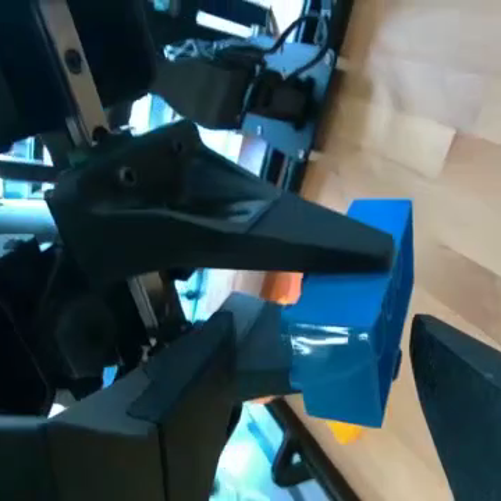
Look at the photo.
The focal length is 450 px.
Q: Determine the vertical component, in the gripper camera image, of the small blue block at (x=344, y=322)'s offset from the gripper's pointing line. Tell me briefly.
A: Target offset 0.6 cm up.
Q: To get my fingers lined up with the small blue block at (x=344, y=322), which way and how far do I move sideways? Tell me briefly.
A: Estimate: 0.3 cm right.
